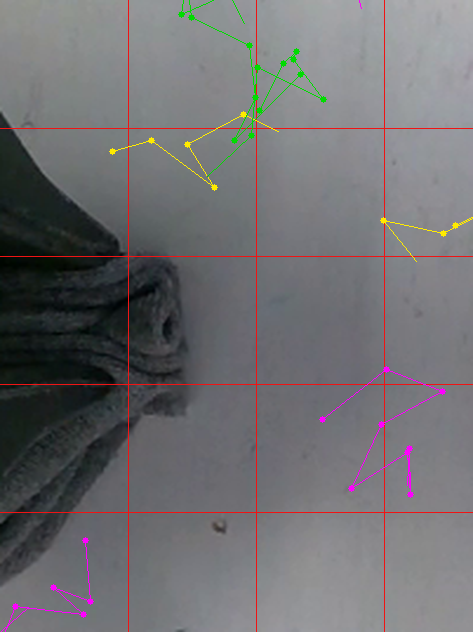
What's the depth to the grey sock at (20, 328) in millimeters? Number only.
142
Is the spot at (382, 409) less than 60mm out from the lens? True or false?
False.
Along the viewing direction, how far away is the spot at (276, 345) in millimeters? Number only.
144
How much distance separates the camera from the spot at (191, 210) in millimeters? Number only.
146
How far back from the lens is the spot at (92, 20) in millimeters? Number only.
146
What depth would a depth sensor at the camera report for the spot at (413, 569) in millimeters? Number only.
142
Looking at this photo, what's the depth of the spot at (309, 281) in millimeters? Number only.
139
